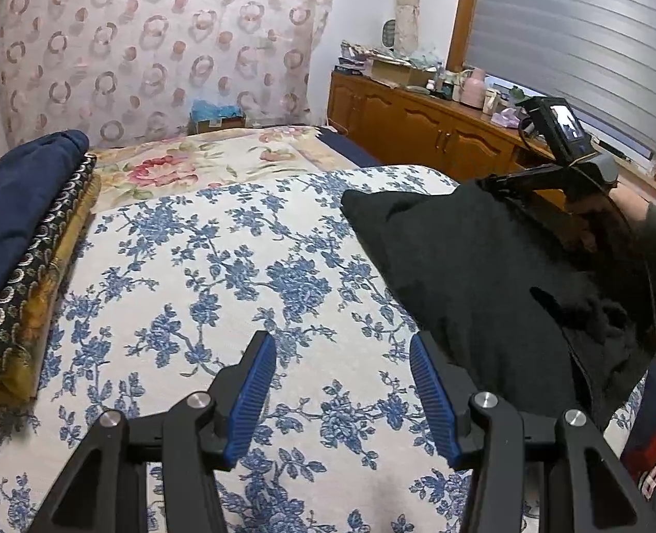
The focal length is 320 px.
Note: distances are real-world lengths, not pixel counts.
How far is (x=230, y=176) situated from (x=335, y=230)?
32.11 inches

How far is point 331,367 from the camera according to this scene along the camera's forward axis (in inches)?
8.00

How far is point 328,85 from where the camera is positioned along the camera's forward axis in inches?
84.25

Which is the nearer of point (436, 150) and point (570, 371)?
point (570, 371)

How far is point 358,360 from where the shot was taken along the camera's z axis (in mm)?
210

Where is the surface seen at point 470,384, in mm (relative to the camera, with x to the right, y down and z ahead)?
(41, 35, 82)

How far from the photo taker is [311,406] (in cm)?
18.0

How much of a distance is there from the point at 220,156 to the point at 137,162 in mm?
350

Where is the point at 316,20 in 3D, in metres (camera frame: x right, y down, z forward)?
(-0.107, -1.696, 1.715)

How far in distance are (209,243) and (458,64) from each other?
2082 mm

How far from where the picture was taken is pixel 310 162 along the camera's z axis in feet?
3.84

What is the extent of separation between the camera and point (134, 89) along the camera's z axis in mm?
1450

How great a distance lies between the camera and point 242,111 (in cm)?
182.3

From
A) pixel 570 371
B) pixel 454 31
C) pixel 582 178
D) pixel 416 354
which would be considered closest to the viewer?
pixel 416 354

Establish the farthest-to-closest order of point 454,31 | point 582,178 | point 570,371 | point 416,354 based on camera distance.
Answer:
1. point 454,31
2. point 582,178
3. point 570,371
4. point 416,354

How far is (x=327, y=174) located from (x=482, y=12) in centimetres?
195.9

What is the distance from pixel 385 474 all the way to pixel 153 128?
2.16 m

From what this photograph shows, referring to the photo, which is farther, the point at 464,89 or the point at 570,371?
the point at 464,89

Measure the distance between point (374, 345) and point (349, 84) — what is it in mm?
2213

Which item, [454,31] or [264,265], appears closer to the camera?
[264,265]

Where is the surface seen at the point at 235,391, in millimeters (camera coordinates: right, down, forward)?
(-27, 36, 83)

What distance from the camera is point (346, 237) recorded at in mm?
321

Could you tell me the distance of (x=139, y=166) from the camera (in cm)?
103.0
